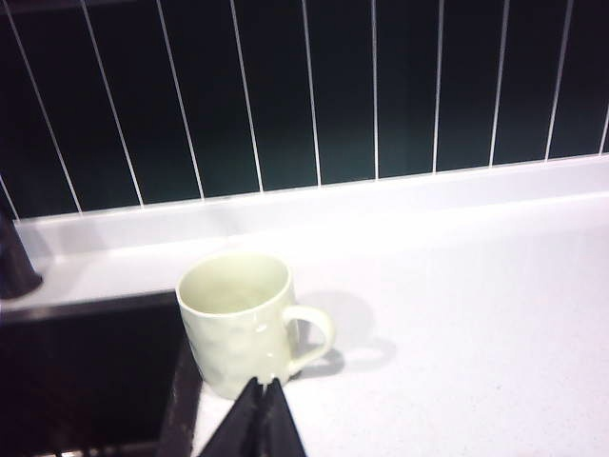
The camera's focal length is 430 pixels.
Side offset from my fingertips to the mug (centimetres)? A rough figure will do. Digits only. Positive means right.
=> -3
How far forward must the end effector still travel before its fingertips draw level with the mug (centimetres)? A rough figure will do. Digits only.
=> 16
